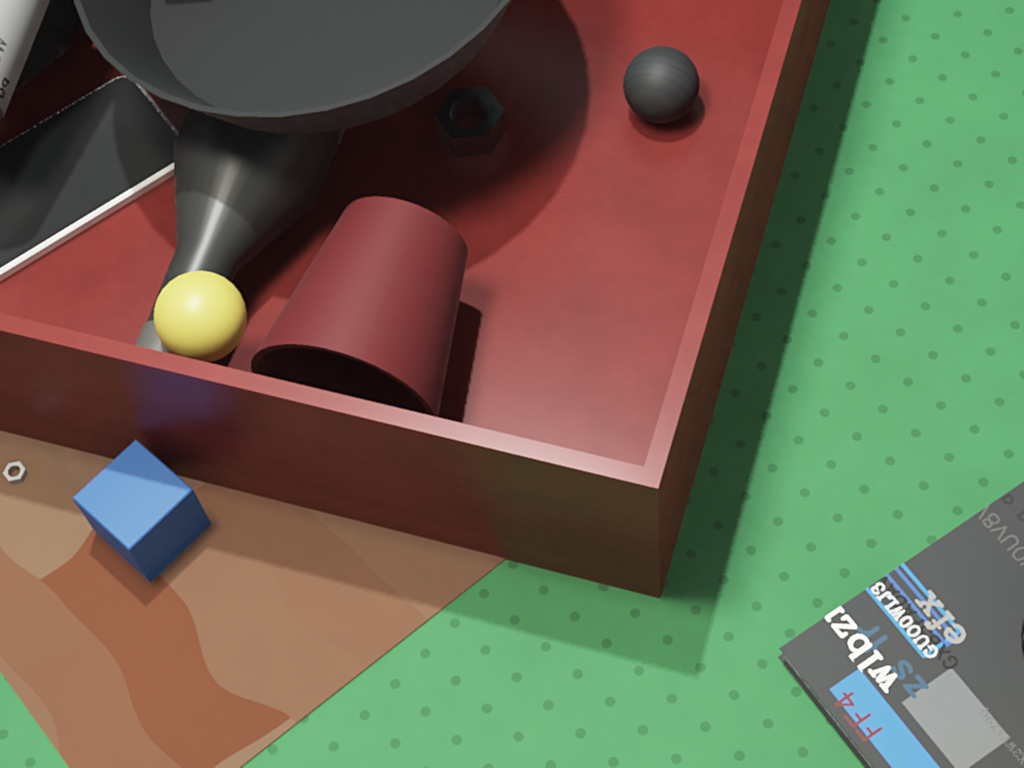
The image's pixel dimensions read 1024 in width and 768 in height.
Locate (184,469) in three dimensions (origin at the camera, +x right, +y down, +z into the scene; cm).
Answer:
(-15.8, 4.1, 89.6)

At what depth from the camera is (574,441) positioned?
896mm

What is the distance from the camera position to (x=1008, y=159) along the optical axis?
0.957 meters

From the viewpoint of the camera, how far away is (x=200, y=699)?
85.0 centimetres

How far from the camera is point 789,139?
37.99 inches

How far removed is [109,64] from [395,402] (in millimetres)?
280

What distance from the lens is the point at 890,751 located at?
31.60 inches

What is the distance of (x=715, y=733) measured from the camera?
825 millimetres

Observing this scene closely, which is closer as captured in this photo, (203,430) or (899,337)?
(203,430)

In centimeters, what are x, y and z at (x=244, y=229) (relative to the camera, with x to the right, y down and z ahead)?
(-13.1, -7.6, 90.8)

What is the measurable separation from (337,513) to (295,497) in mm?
21

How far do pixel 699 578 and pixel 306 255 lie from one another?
0.878ft

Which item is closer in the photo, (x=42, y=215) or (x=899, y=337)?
(x=899, y=337)

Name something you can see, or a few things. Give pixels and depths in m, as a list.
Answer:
- cup (373,309): 0.840 m
- cube (142,510): 0.853 m

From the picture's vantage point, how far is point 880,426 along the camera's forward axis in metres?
0.890

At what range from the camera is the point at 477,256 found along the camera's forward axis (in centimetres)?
95.0

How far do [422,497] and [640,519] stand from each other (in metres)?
0.108

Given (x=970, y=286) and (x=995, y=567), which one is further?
(x=970, y=286)
